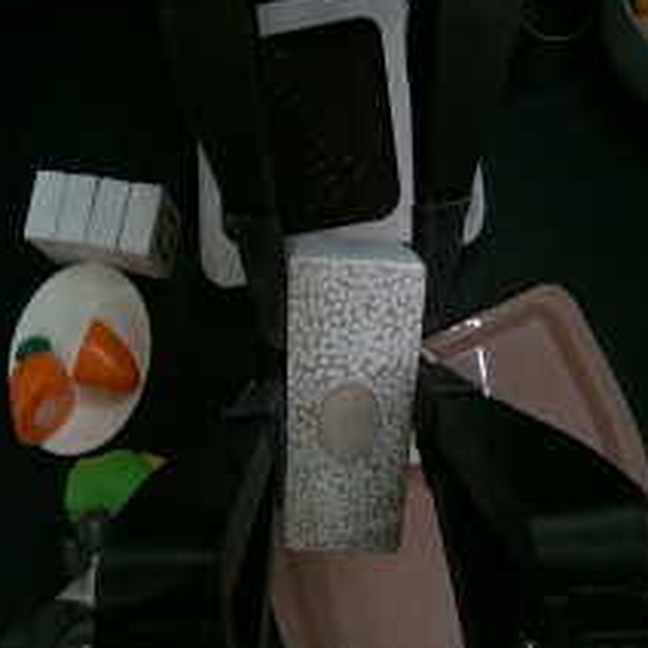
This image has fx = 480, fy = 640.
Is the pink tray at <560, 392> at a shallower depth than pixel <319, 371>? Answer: Nope
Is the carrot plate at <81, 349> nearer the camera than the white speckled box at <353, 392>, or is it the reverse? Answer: white speckled box
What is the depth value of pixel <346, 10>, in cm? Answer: 37.1
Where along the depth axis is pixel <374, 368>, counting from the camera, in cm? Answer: 12.6
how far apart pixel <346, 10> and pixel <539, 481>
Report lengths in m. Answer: 0.356
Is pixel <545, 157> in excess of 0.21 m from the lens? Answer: Yep
